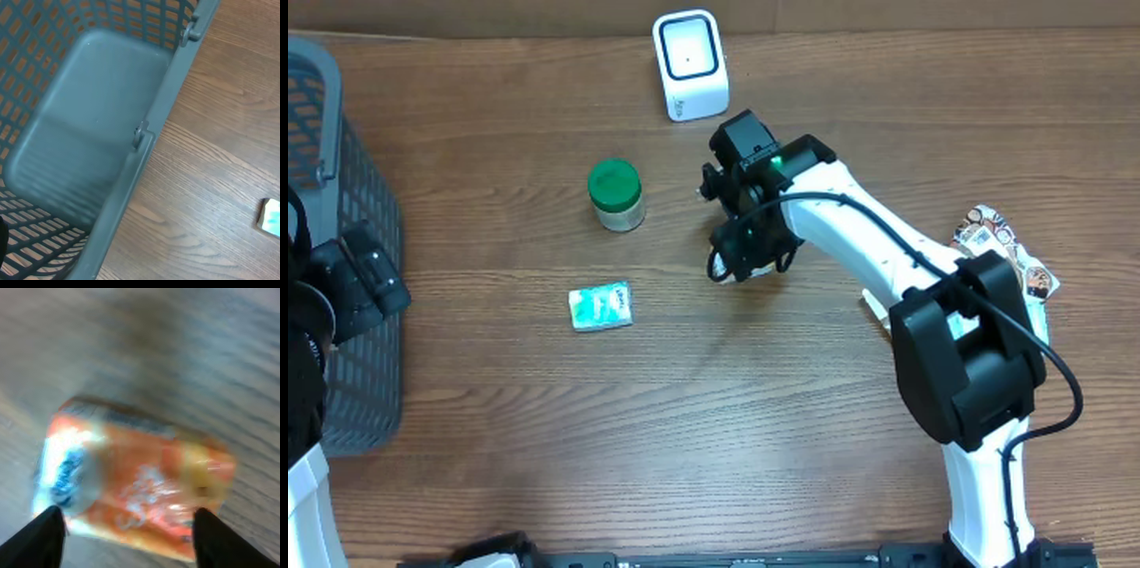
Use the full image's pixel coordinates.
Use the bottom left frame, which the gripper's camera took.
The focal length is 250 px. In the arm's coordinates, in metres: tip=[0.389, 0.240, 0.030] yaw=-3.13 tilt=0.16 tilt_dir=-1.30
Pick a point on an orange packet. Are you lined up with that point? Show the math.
Orange packet: pixel (133, 486)
Where the gripper would land: (131, 507)
Gap right in the picture ≈ 0.000 m
Gap up in the picture ≈ 0.009 m
Picture right, in the arm's axes = (cos(yaw), sin(yaw)) = (cos(-3.13), sin(-3.13)) = (-1.000, -0.012)
Picture up, in the arm's axes = (-sin(yaw), cos(yaw)) = (0.012, -1.000)
Move = gap right × picture right + gap up × picture up = 0.000 × (-1.000, -0.012) + 0.009 × (0.012, -1.000) = (0.000, -0.009) m
New position = tip + move = (0.389, 0.240) + (0.000, -0.009) = (0.389, 0.231) m
Distance to move = √(0.000² + (-0.009)²) = 0.009 m
Lined up (within 0.02 m)? 0.009 < 0.02, so yes
